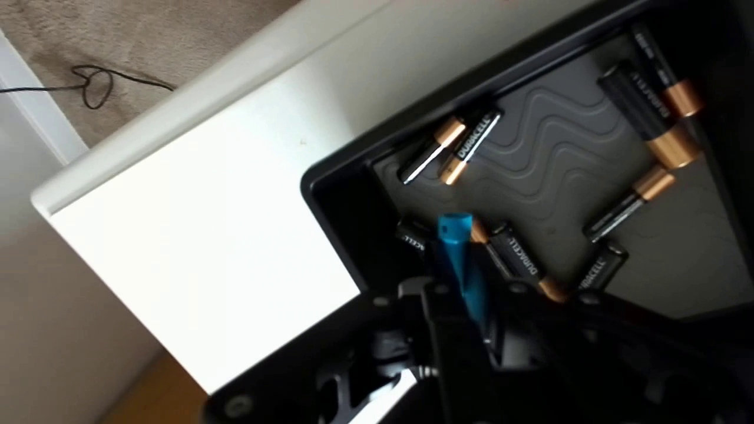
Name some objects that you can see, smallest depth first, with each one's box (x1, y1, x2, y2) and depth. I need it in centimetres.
- Duracell battery: [630, 22, 703, 117], 16.9 cm
- Duracell battery: [597, 61, 701, 169], 17.6 cm
- Duracell battery: [583, 165, 676, 243], 18.7 cm
- Duracell battery: [439, 108, 504, 186], 20.0 cm
- black plastic tray: [302, 0, 754, 317], 20.1 cm
- Duracell battery: [398, 117, 466, 185], 20.3 cm
- Duracell battery: [568, 241, 629, 294], 21.3 cm
- Duracell battery: [490, 222, 567, 303], 22.3 cm
- Duracell battery: [395, 218, 432, 253], 23.6 cm
- black cable: [0, 64, 174, 110], 107.8 cm

